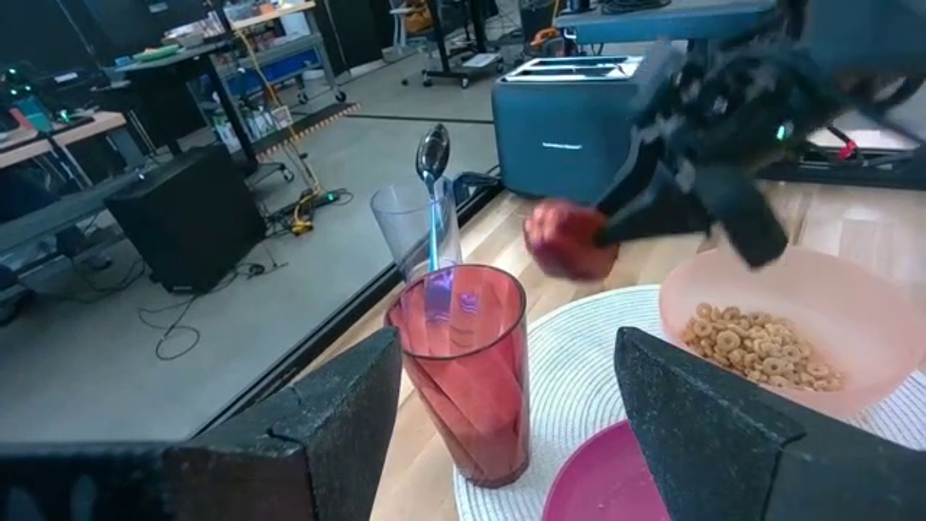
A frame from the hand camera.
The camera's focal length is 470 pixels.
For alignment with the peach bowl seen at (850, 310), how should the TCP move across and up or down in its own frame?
right: 30.5 cm / down: 11.0 cm

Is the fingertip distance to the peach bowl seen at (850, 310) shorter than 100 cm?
yep

